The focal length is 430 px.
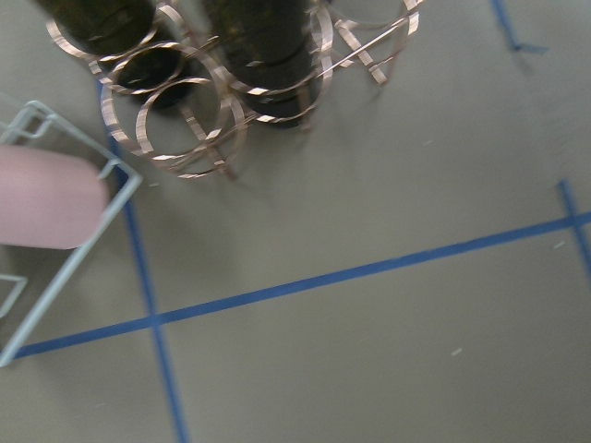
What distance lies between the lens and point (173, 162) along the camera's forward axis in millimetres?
414

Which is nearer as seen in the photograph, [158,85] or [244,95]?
[244,95]

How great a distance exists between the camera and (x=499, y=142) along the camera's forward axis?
0.402 m

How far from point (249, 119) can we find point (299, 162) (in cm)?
6.1

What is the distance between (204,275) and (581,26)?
0.432 meters

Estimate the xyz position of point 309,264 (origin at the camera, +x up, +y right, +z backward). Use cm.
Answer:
(-3.8, 1.3, -39.9)

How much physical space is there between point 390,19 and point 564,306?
12.36 inches

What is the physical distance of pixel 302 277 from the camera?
39.8cm

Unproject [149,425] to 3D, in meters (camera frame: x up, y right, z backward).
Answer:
(-0.184, -0.134, -0.391)

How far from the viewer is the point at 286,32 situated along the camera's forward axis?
0.900 feet

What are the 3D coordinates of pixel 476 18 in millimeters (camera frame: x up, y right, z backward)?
(199, 176, -416)

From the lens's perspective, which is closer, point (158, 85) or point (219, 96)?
point (158, 85)

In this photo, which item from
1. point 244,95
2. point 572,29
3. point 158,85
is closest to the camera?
point 244,95

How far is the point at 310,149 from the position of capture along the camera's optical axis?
0.410 m

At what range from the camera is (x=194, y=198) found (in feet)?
1.346

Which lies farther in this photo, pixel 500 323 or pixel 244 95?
pixel 500 323

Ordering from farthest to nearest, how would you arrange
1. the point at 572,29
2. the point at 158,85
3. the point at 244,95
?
the point at 572,29
the point at 158,85
the point at 244,95

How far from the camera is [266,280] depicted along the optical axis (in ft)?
1.311

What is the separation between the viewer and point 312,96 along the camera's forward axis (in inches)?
14.46

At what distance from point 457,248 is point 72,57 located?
42.1 centimetres

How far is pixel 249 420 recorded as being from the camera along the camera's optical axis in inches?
15.27

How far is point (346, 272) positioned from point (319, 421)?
0.135 meters

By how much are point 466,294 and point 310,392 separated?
0.167 meters
